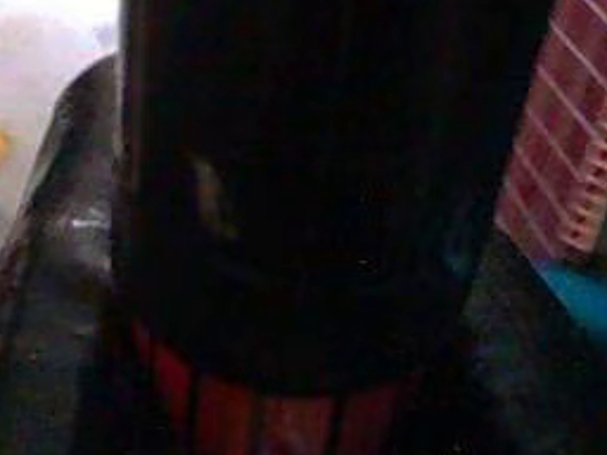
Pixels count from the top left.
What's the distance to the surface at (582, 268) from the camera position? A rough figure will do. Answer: 945 millimeters
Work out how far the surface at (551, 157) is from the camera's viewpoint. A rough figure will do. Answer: 929 millimeters
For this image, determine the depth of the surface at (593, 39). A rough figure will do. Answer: 833 millimeters
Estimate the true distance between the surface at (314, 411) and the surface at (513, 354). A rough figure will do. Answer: 15 millimeters
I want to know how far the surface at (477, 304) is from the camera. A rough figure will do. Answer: 73 millimeters
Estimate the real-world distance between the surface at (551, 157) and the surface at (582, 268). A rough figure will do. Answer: 108 millimeters
